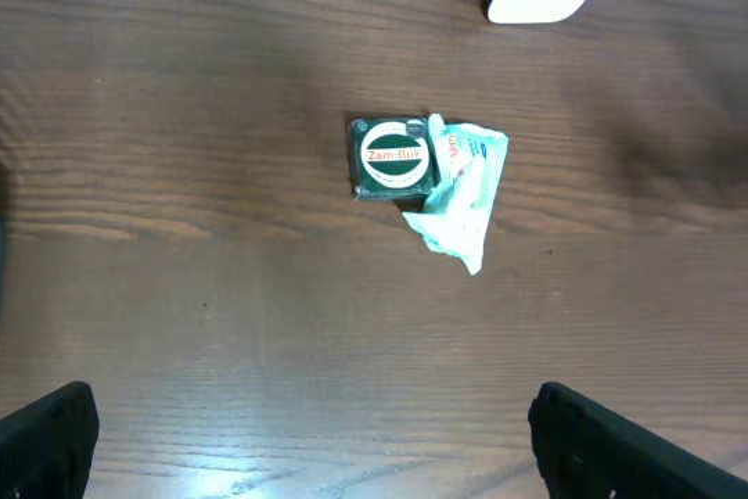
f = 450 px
How far must I translate sideways so my jaws align with the dark green Zam-Buk tin located at x=394, y=167? In inches, please. Reply in plain English.
Should be 2.7 inches to the right.
The pale green wipes packet located at x=452, y=222: left or right of the hand? Reply in plain English.
right
